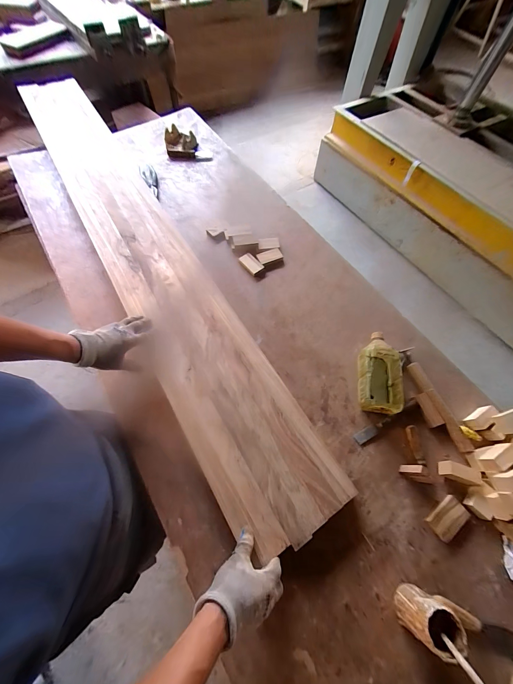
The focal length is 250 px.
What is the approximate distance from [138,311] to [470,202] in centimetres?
176.6

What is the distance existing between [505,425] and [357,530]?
408 mm

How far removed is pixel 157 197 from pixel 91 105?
2.642ft

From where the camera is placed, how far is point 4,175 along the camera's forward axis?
70.21 inches

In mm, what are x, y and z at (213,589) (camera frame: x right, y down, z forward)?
(-64, 368, 373)

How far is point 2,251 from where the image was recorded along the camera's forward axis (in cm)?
171.0

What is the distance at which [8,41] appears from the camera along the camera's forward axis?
1.41 metres

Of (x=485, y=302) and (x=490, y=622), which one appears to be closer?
(x=490, y=622)

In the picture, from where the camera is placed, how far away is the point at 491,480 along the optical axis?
52.5cm

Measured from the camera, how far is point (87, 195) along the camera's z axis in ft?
2.98

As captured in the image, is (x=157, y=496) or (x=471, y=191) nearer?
(x=157, y=496)

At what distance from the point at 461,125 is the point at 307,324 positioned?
176.7cm

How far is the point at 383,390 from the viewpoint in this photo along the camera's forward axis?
675 millimetres

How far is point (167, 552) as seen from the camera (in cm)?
108.2

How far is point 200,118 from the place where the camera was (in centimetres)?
122.3

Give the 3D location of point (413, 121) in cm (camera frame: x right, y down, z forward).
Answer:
(79.6, -111.7, 126.9)

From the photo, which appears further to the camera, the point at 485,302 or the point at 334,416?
the point at 485,302

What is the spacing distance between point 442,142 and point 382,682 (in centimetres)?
196.2

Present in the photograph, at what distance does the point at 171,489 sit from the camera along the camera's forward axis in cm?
53.7

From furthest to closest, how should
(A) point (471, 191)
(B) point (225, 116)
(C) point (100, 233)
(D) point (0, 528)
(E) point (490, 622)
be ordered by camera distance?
(B) point (225, 116) > (A) point (471, 191) > (C) point (100, 233) > (E) point (490, 622) > (D) point (0, 528)

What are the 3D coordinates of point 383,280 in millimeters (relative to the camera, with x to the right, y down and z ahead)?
(898, -431, 1767)

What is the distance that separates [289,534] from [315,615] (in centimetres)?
14.5

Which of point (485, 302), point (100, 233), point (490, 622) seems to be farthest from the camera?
point (485, 302)
